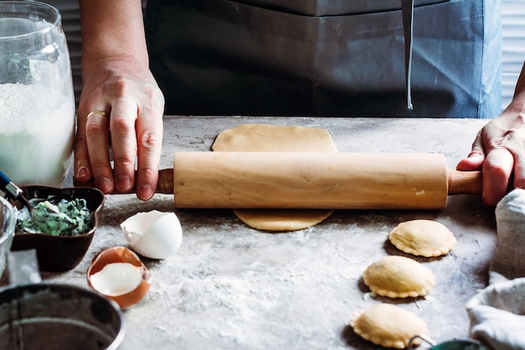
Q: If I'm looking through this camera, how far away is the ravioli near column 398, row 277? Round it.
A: 91 centimetres.
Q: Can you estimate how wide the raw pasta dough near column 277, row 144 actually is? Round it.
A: 12 centimetres.
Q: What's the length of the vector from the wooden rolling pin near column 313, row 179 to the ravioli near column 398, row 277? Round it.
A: 16 centimetres.
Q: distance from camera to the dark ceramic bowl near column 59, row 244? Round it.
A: 90 centimetres.
